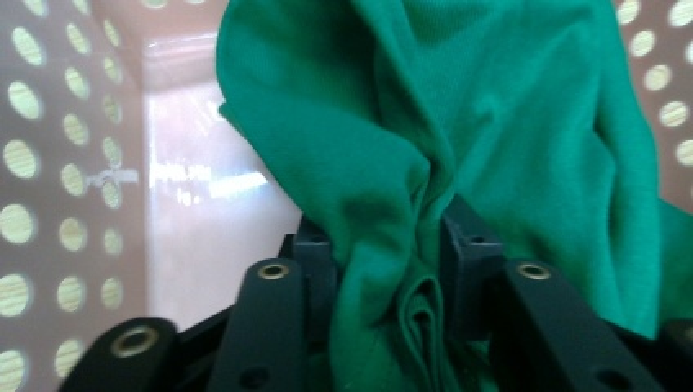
Operator: Find the depth of the spot at pixel (x=394, y=106). No need to be exact.
Robot: about 4 inches
Operator: Let me check the distance from the green cloth at (x=458, y=123) to the spot at pixel (x=384, y=378). No need to be exact.
Robot: about 3 inches
Operator: Estimate the camera's range to the green cloth at (x=458, y=123). No need to be exact.
Robot: about 4 inches
Operator: How far off is the spot at pixel (x=469, y=283) from whoever took this picture? No need to be exact.
Robot: about 3 inches
Operator: Which is at less depth: the spot at pixel (x=594, y=278) or the spot at pixel (x=288, y=302)?
Robot: the spot at pixel (x=288, y=302)
